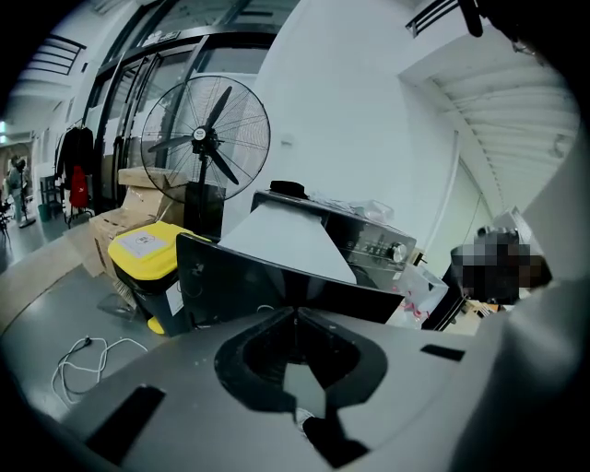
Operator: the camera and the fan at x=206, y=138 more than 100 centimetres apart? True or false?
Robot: False
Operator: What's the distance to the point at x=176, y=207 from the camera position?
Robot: I'd estimate 99.9 centimetres.
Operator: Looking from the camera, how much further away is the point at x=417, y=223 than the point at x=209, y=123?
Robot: I'd say 72.1 centimetres.
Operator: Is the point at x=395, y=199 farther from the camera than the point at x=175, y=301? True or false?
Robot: True
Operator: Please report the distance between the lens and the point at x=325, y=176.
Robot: That's 105.2 centimetres.
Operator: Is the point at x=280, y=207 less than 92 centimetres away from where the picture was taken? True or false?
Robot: True
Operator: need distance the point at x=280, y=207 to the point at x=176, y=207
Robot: About 119.2 centimetres.
